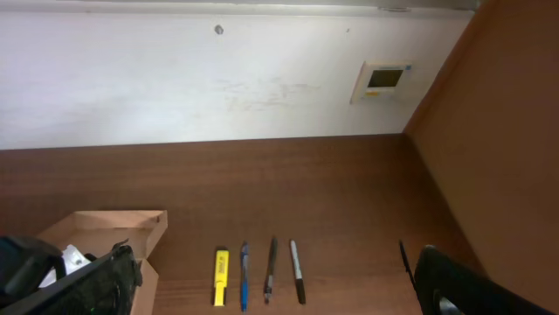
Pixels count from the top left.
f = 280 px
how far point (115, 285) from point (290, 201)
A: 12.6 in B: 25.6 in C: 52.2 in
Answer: B
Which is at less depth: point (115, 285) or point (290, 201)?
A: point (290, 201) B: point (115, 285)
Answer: B
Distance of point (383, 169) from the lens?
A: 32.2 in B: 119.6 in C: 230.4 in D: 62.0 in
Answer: A
